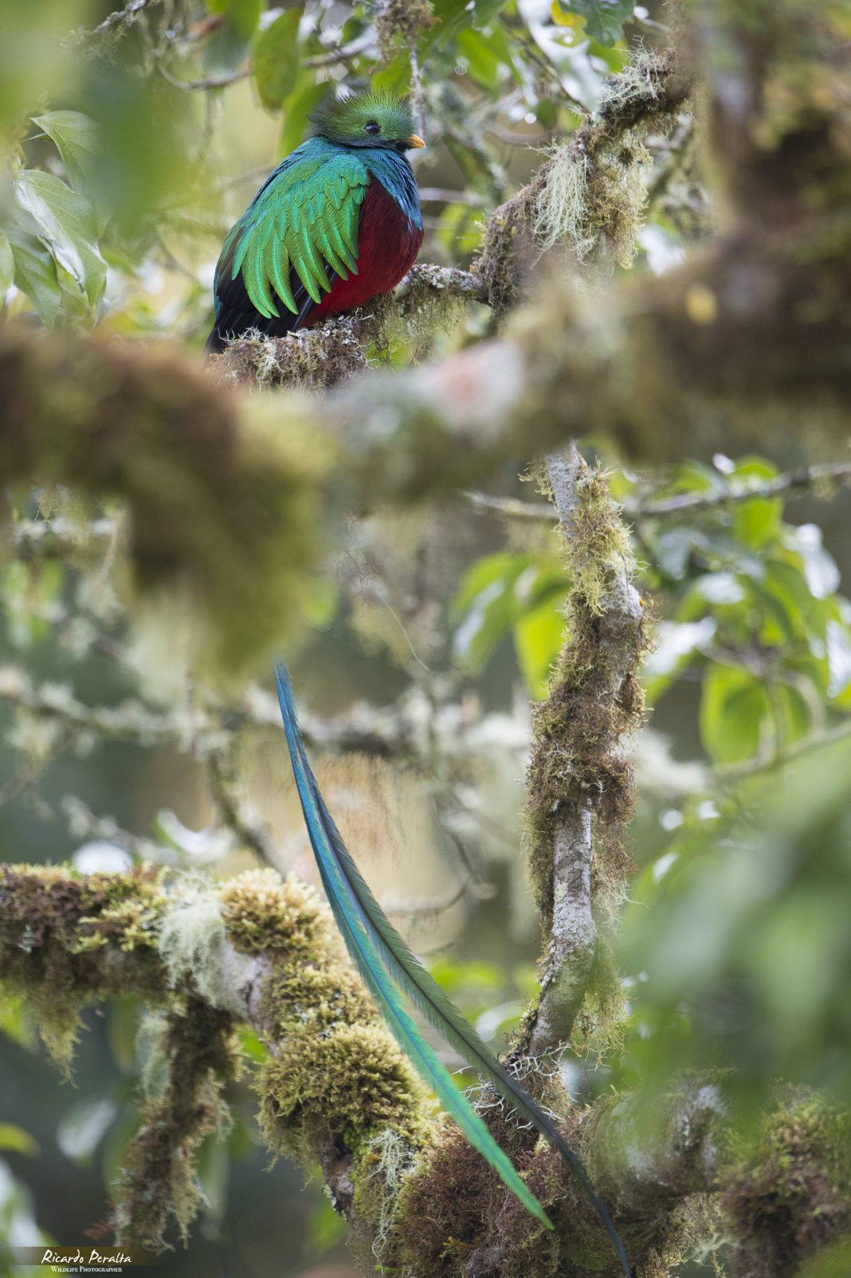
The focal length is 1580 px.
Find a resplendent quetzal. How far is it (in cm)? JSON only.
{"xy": [323, 224], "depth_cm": 133.3}
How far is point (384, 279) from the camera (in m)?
1.285
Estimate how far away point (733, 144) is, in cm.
74.8
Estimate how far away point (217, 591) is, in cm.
76.3
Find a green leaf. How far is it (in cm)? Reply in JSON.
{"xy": [65, 228], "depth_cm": 108.0}
